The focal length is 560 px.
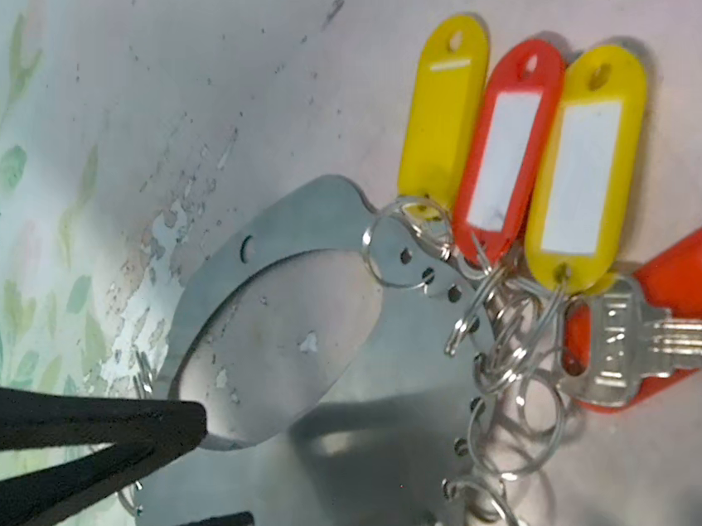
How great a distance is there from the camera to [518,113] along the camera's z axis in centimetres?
12.6

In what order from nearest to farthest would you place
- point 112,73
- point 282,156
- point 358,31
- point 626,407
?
point 626,407 < point 358,31 < point 282,156 < point 112,73

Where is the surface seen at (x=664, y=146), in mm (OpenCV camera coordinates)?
(63, -22, 103)

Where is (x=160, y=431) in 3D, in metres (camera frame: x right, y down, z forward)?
(-0.048, 0.043, 0.164)

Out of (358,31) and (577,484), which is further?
(358,31)

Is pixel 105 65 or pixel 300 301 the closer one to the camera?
pixel 300 301

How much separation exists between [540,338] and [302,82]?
0.389 feet

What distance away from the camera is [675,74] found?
0.10 meters

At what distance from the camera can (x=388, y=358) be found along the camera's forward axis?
0.15 metres

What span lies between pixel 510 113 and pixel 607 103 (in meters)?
0.03

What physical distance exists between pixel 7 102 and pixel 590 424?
42.3 centimetres

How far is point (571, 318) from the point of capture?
111 mm

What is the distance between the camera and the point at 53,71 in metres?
0.37

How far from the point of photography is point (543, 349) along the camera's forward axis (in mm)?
117

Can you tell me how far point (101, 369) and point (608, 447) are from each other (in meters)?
0.24

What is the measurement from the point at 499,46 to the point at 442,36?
0.02 m

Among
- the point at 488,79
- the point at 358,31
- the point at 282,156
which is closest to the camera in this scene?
the point at 488,79

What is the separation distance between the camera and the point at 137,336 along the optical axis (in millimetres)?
262

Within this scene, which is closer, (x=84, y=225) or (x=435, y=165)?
(x=435, y=165)

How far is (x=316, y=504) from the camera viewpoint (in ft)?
0.54

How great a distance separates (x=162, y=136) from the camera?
0.27 m

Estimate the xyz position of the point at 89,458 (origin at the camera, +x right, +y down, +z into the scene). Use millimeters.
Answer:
(-67, 50, 169)

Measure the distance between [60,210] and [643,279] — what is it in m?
0.31
